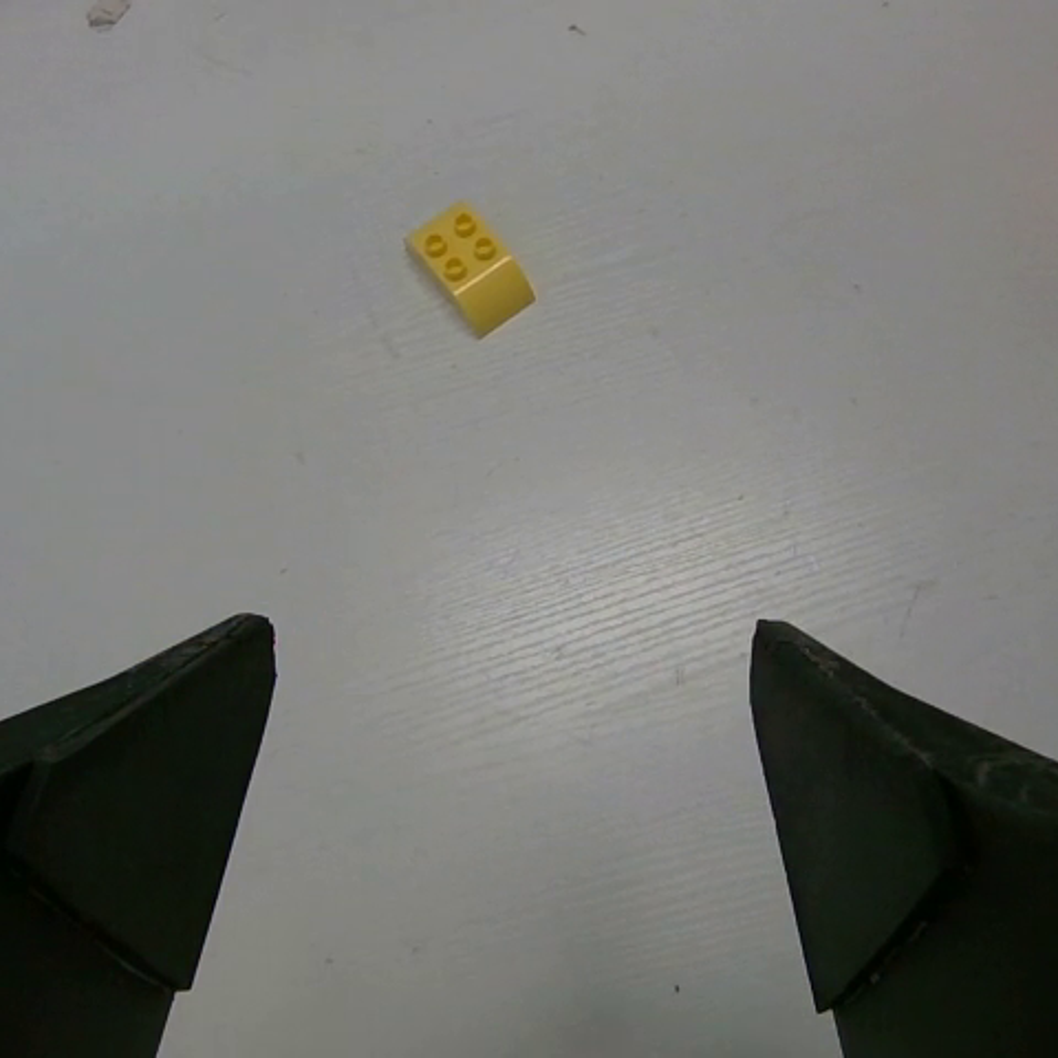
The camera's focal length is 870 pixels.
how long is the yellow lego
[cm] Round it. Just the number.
6
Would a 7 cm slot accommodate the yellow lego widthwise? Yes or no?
yes
